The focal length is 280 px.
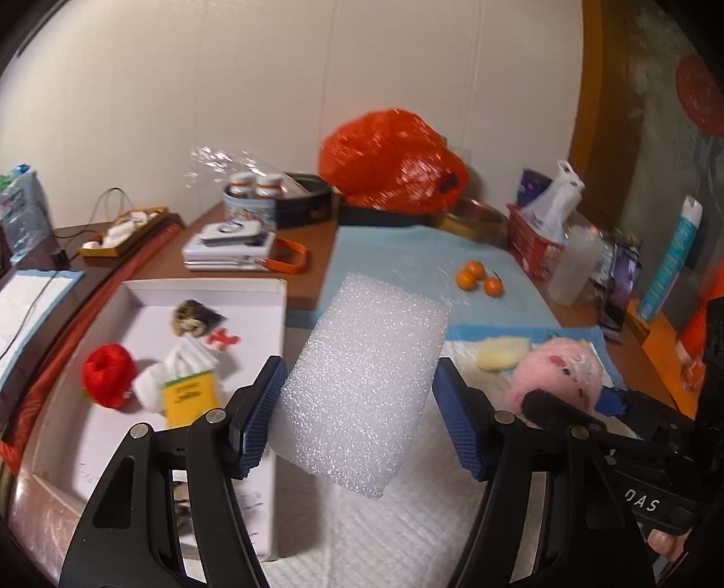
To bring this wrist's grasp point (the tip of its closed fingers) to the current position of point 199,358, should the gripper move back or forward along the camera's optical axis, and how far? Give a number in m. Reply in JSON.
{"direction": "forward", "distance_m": 0.107}

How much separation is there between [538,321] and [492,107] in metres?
0.616

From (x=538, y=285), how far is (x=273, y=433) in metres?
0.561

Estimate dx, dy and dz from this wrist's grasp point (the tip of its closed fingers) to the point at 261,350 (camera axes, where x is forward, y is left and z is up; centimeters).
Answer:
(16.1, 10.7, -2.6)

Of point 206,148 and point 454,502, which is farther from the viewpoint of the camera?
point 206,148

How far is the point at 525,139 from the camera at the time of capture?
2.077 feet

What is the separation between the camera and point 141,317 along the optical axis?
300 mm

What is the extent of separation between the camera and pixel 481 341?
1.122ft

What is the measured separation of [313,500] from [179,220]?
94.2 cm

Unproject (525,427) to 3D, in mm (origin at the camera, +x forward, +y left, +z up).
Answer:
(66, -50, -40)

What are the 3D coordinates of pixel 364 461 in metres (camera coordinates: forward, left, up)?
(0.090, -0.002, -0.061)

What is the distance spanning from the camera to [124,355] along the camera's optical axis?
20.4cm

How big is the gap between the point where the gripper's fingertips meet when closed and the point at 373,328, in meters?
0.028

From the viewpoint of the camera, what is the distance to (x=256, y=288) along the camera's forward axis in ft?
1.104

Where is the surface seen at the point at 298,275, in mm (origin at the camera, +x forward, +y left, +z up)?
(421, 92, 32)

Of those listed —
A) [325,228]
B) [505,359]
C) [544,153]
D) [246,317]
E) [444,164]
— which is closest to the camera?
[505,359]

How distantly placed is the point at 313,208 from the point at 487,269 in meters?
0.373

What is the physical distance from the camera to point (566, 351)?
135 mm

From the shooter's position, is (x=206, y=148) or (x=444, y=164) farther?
(x=206, y=148)

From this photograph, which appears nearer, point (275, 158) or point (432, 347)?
point (432, 347)

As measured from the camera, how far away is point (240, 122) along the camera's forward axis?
626 millimetres

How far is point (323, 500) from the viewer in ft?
0.573

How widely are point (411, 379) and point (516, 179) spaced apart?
86.5 cm

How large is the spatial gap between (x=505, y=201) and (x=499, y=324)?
577mm

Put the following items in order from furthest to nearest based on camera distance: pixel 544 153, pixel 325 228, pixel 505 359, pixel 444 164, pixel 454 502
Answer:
pixel 544 153 > pixel 325 228 > pixel 444 164 > pixel 505 359 > pixel 454 502

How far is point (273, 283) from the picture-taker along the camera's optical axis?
336 millimetres

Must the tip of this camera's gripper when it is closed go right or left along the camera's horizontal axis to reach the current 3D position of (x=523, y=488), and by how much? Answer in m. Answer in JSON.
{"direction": "right", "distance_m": 0.038}
